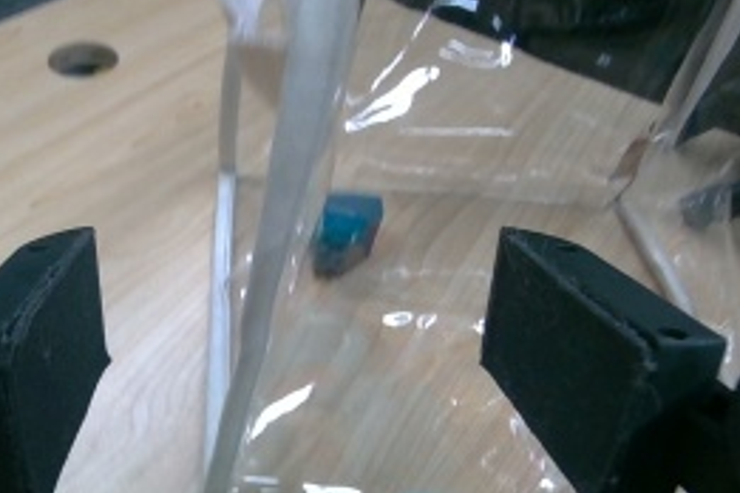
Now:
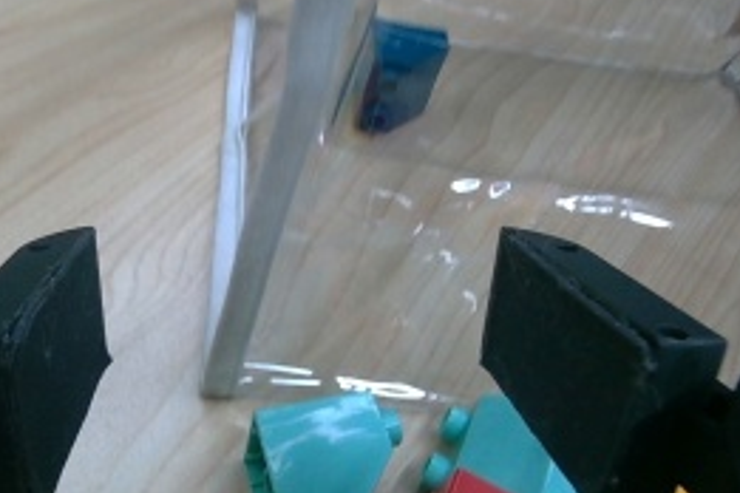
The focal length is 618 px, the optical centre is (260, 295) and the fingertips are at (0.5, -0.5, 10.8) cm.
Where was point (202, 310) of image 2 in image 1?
[201, 434]
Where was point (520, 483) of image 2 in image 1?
out of view
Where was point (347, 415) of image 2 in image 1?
out of view
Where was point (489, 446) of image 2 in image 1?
out of view
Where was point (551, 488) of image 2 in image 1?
out of view
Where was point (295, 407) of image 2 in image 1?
out of view
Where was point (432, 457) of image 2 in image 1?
out of view
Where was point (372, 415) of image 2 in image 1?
out of view
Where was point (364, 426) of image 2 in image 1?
out of view
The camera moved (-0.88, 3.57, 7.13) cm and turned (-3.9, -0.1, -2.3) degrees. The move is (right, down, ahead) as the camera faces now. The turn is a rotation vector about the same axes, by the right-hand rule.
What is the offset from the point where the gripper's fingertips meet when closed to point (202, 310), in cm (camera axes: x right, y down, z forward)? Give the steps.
In image 1: (201, 434)
Lens distortion: small
Without the rotation = (201, 434) rotated by (3.9, 0.1, 2.3) degrees = (198, 388)
Parallax in y = 388 - 310 = 78 px
Pixels from centre = 388 - 295 = 93 px
Depth = (focal length * move down - pixels from centre * move ahead) / parallax = (618 * 3.57 - 93 * 7.13) / 78 = (2206.26 - 663.09) / 78 = 1543.17 / 78 = 19.8 cm
Right of the camera = (x - centre x) * depth / focal length = (202 - 260) * 19.8 / 618 = -1.9 cm
Down from the camera = (y - centre y) * depth / focal length = (310 - 295) * 19.8 / 618 = 0.5 cm
Offset = (right, down, depth) - fingertips = (-1.9, 0.5, 19.8) - (0.5, -0.5, 10.8) = (-2.4, 1.0, 9.0) cm
Would the fingertips close on that exact spot? no
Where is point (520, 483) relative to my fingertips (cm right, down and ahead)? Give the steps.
In image 1: out of view, so can't triangulate
Depth by eye: about 14.0 cm
Right of the camera = (x - centre x) * depth / focal length = (520 - 260) * 14.0 / 618 = 5.9 cm
Down from the camera = (y - centre y) * depth / focal length = (483 - 295) * 14.0 / 618 = 4.3 cm
Offset = (right, down, depth) - fingertips = (5.9, 4.3, 14.0) - (0.5, -0.5, 10.8) = (5.4, 4.8, 3.2) cm
Would the fingertips close on that exact spot? no
